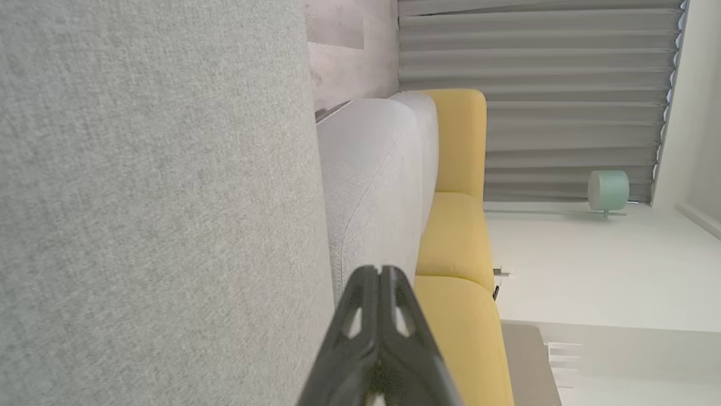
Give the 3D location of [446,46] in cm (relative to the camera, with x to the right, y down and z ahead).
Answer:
(65.3, -117.7, 346.5)

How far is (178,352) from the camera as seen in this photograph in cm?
17.1

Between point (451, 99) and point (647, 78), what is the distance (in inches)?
64.10

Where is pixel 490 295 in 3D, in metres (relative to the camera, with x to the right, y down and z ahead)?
(0.504, 0.355, 1.681)

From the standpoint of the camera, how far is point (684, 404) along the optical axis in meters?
1.714

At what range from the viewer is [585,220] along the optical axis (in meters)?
3.208

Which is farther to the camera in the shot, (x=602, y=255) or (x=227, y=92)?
(x=602, y=255)

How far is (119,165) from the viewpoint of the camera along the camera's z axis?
0.147 m

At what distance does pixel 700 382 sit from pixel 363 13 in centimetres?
231.3

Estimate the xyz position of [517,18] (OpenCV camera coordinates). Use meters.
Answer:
(1.145, -1.339, 3.317)

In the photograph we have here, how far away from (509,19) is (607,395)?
104.30 inches

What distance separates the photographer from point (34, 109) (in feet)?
0.390

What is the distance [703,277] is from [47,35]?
2919 mm

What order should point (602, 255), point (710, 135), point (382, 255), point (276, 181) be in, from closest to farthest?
1. point (276, 181)
2. point (382, 255)
3. point (602, 255)
4. point (710, 135)

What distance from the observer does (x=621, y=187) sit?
2995 millimetres

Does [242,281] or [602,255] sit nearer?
[242,281]

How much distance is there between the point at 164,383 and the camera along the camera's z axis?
6.42 inches

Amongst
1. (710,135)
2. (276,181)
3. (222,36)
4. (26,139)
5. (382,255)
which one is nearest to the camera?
(26,139)

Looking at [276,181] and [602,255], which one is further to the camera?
[602,255]

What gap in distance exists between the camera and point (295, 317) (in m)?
0.292

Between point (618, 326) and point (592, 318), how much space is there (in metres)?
0.108

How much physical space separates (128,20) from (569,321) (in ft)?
6.977

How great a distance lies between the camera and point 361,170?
2.757 ft
